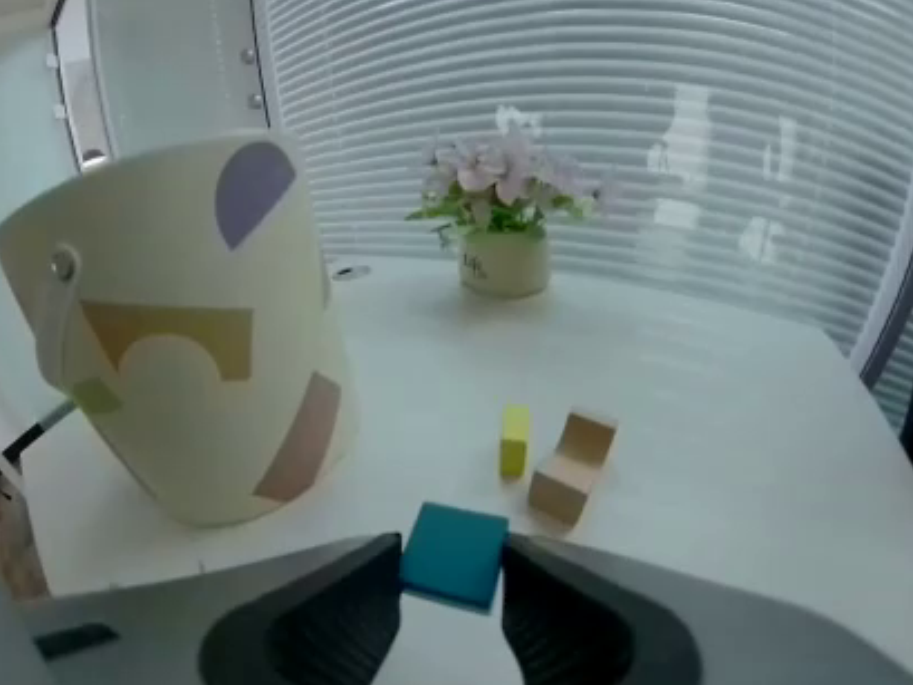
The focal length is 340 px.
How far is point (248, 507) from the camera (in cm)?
16.8
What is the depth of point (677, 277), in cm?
42.4
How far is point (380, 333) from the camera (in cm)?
35.6
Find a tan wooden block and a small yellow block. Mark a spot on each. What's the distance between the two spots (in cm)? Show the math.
Tan wooden block: at (572, 469), depth ~ 16.9 cm
Small yellow block: at (516, 440), depth ~ 18.2 cm
Gap in the image plane ~ 3.1 cm
Depth gap = 18.2 - 16.9 = 1.3 cm
Total distance = sqrt(gap in the image plane**2 + depth gap**2) = sqrt(3.1**2 + 1.3**2) = 3.4 cm
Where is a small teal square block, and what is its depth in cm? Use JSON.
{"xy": [458, 554], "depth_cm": 10.6}
